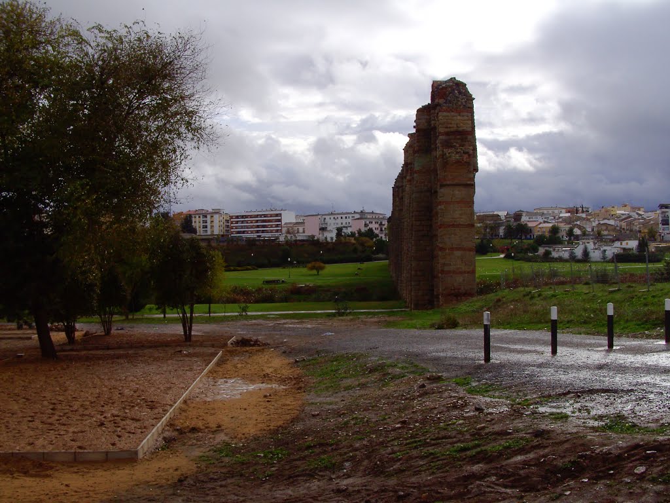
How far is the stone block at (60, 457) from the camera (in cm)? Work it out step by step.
Endpoints: (44, 456), (75, 456)
Physical size ≈ 36.8 cm
Apparent size = 75 - 44 = 31 px
Focal length ≈ 660 px
Distance from the camera = focal length · physical size / apparent size = 660 · 36.8 / 31 = 783.5 cm
